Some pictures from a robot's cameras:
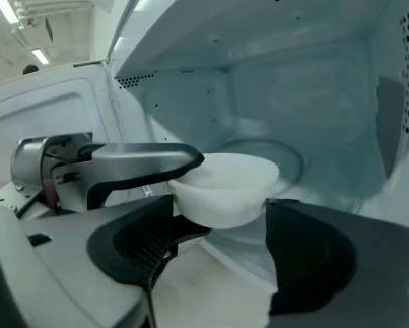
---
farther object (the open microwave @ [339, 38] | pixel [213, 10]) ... The open microwave @ [339, 38]
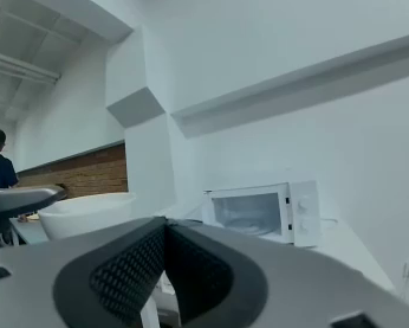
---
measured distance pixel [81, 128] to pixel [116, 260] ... 1.963 m
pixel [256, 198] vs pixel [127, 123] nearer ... Pixel [256, 198]
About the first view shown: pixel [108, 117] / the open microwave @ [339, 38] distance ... 0.353 m
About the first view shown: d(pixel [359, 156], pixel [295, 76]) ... 0.173 m
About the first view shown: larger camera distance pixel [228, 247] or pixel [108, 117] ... Pixel [108, 117]
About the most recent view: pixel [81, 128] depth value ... 1.541 m
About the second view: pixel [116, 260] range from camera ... 0.066 m
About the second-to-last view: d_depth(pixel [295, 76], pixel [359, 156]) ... 0.060 m
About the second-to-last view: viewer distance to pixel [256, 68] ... 0.265 m
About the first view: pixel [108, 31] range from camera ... 0.777 m
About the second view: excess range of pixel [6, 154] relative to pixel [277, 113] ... 1.858 m
